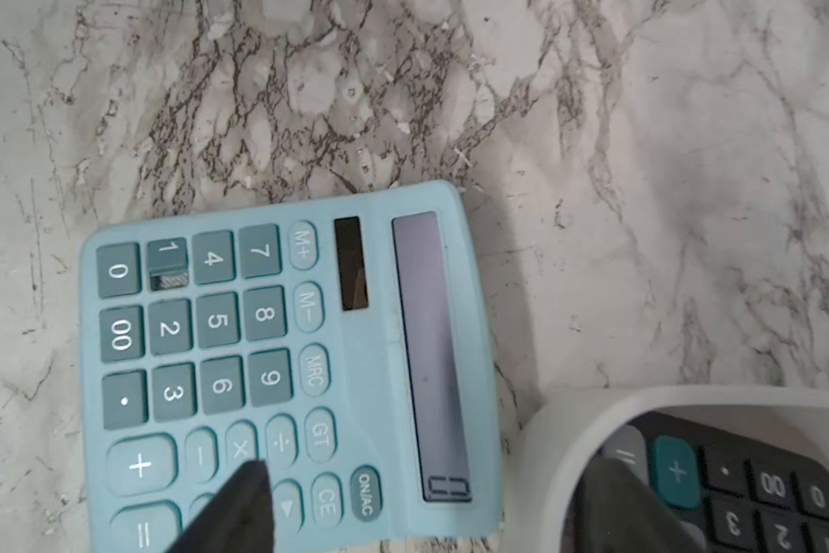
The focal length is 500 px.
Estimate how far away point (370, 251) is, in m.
0.183
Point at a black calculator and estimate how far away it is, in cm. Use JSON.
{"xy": [754, 499], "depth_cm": 17.8}
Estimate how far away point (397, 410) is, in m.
0.174
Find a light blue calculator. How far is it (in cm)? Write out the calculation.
Pixel: (283, 335)
Edge pixels: (81, 411), (491, 355)
Apparent span = √((491 - 81)² + (411 - 355)²) = 414 px
Physical span ≈ 14.2 cm
Depth = focal length · physical span / apparent span = 500 · 14.2 / 414 = 17.1 cm
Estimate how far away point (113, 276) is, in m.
0.178
